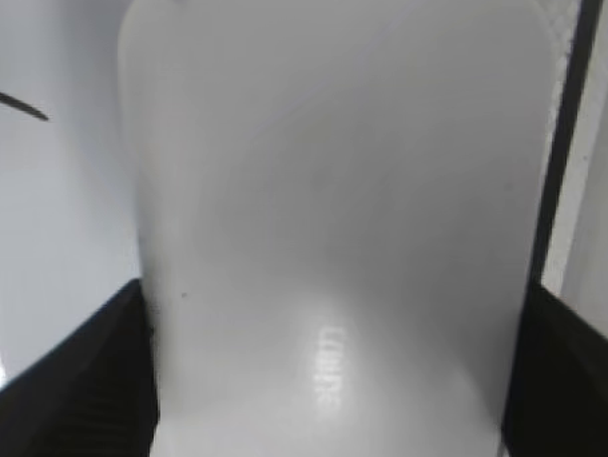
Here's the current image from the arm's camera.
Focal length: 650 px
1. How far into the scene is the spot at <527, 142>, counting from the camera? (in millimeters) Roughly is fine. Spell it out.
ninety-six millimetres
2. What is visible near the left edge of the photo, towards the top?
It is a thin, dark, pointed shape against a pale background.
3. The spot at <332, 154>: less than 140 millimetres from camera?
yes
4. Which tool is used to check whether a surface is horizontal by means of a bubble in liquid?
A spirit level.
5. Give me the range from the camera to the spot at <456, 50>. (in millimeters) Roughly is fine. Spell it out.
ninety-one millimetres
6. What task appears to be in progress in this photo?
The gripper appears to be holding or closing in on a pale, smooth object.
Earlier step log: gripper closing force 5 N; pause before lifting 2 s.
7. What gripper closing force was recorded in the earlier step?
The recorded gripper closing force was 5 N.
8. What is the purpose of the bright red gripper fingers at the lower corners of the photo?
The parts at the lower corners are black, not red.
